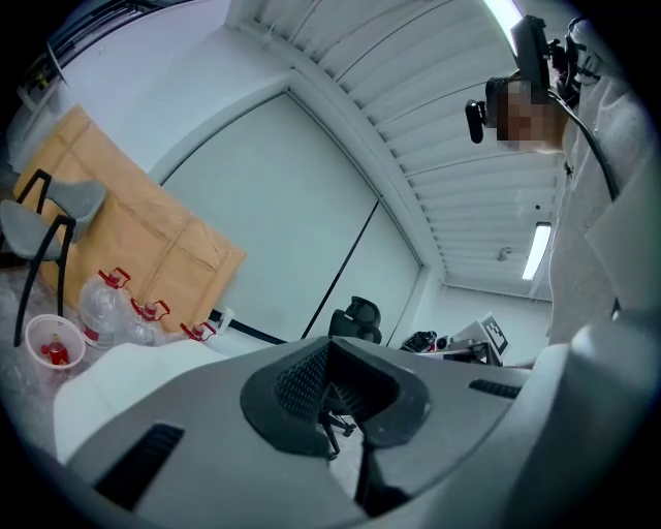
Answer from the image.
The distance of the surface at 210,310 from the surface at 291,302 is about 0.70 m.
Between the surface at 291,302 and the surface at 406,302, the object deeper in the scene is the surface at 406,302.
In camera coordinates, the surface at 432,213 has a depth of 2.08 m.
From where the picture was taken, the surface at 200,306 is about 0.75 m away.
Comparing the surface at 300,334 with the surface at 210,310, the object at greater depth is the surface at 300,334.
